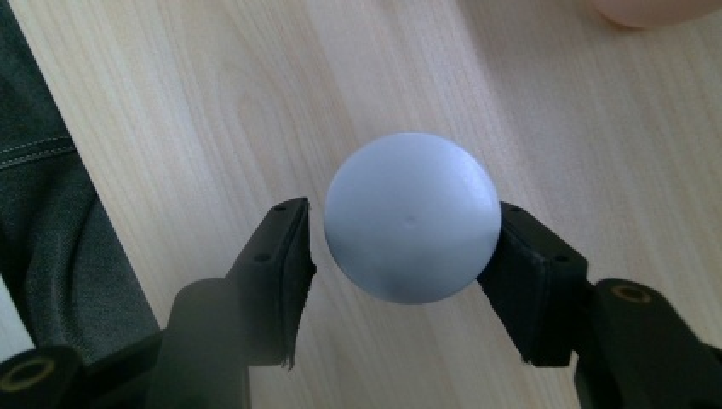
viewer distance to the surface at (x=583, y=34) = 12 centimeters
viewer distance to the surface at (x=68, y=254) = 22 centimeters
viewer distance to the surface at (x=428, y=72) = 13 centimeters
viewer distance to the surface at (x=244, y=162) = 14 centimeters
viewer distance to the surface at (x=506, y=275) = 8 centimeters
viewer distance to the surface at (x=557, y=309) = 7 centimeters
